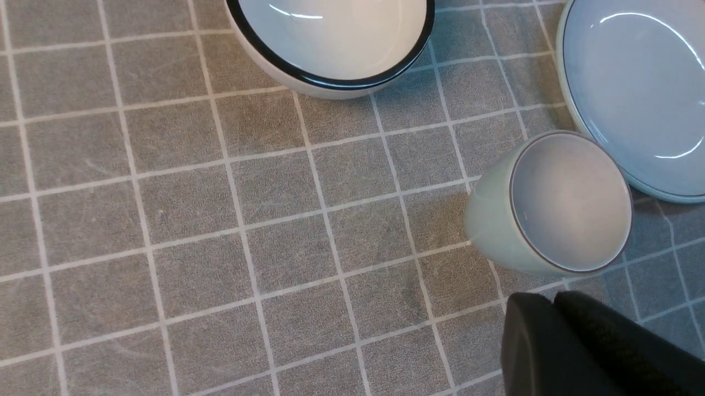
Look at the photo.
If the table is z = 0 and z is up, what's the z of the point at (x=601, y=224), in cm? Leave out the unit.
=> 6.0
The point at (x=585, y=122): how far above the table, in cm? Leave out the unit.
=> 1.8
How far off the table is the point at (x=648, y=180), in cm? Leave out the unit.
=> 1.6
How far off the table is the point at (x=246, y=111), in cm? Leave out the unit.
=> 0.0
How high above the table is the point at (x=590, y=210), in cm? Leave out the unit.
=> 5.6
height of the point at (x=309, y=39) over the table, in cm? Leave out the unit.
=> 2.6
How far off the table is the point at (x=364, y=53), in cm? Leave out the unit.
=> 3.1
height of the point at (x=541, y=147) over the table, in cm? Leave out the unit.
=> 6.4
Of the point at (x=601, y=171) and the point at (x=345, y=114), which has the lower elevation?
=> point at (x=345, y=114)
